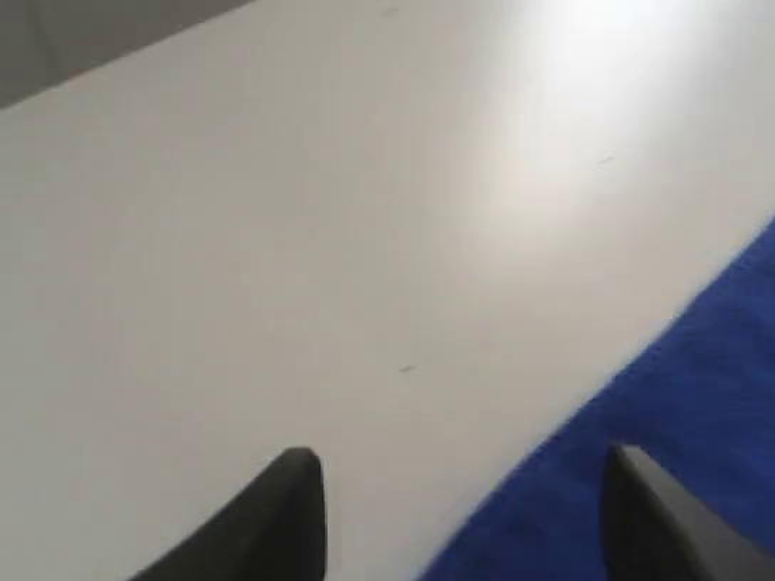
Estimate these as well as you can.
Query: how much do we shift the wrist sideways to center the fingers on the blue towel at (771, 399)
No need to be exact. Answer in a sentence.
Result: Lining my fingers up with the blue towel takes a sideways move of 4 inches to the right.
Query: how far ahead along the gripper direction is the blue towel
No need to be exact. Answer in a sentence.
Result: Moving straight along its axis, the tool tip reaches the level of the blue towel after 5 inches.
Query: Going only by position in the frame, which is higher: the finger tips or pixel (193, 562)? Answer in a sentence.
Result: The finger tips are higher in the frame.
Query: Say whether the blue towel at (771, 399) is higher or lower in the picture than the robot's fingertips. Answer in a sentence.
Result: The blue towel at (771, 399) is higher in the picture.
